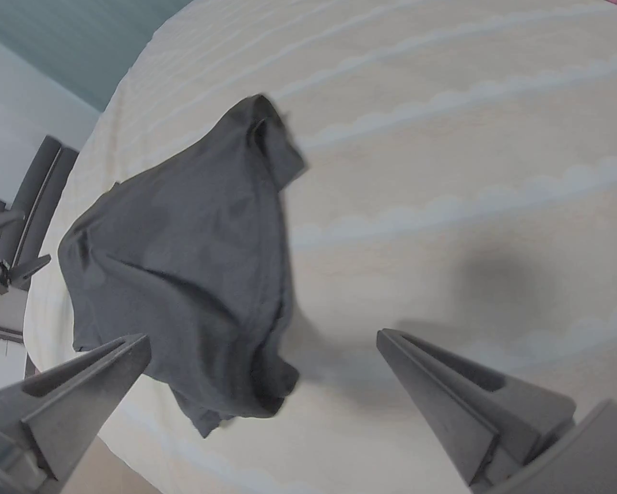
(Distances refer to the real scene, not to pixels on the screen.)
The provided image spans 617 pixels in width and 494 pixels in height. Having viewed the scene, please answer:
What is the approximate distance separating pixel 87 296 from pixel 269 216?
0.243 meters

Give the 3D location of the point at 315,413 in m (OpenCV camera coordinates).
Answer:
(0.007, 0.088, 0.123)

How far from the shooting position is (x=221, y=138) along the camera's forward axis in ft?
0.609

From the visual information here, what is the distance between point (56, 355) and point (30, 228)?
169.7 cm

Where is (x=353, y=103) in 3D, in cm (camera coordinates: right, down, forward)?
(3.9, -10.7, 17.4)

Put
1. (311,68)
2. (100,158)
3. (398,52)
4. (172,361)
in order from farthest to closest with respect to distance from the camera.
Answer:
(100,158) → (311,68) → (398,52) → (172,361)

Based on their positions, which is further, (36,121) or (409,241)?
(36,121)

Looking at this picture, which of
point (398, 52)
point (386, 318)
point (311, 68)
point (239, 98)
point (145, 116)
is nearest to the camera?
point (386, 318)

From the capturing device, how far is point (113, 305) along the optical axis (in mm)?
191

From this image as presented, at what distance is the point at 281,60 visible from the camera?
231mm

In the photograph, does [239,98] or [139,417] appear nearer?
[139,417]

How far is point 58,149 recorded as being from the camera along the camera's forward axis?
3.926 feet

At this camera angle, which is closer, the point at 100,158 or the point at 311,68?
the point at 311,68

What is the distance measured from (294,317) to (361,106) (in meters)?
0.155

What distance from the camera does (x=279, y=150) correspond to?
0.168m

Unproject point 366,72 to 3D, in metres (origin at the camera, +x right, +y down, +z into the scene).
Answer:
(0.054, -0.140, 0.178)

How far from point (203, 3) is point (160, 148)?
0.789m

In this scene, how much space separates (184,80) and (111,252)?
1.050 ft

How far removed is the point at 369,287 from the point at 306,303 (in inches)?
1.43

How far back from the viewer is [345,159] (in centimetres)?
16.5

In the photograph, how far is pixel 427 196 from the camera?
5.40 inches

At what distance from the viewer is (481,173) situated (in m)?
0.127

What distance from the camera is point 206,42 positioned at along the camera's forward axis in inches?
14.32
